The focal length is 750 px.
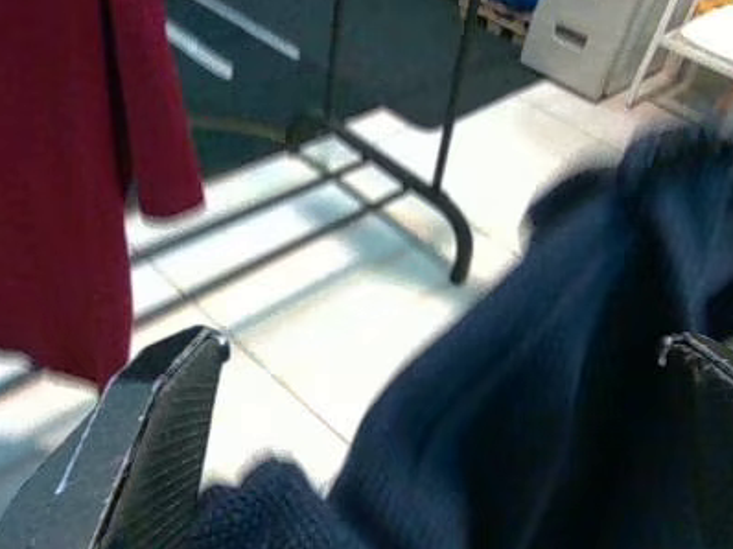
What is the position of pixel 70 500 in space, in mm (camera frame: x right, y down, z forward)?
(-29, 22, 75)

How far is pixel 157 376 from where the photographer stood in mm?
93

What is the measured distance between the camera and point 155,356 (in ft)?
0.323

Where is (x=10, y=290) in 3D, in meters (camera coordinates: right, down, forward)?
(-0.340, 0.014, 0.725)

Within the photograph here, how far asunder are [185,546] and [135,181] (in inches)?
23.67

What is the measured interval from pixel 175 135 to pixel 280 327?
22.99 inches

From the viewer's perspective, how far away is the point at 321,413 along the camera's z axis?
1.066 meters

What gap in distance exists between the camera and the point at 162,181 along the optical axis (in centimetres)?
64.0

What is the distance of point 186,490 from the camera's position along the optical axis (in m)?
0.090

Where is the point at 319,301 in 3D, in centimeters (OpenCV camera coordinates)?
(-7.5, 4.2, 123.0)

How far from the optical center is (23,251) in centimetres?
69.5

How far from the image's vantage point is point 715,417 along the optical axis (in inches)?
3.72

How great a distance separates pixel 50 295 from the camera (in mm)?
730

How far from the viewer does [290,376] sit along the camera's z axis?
43.50 inches

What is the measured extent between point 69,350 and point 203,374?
738mm
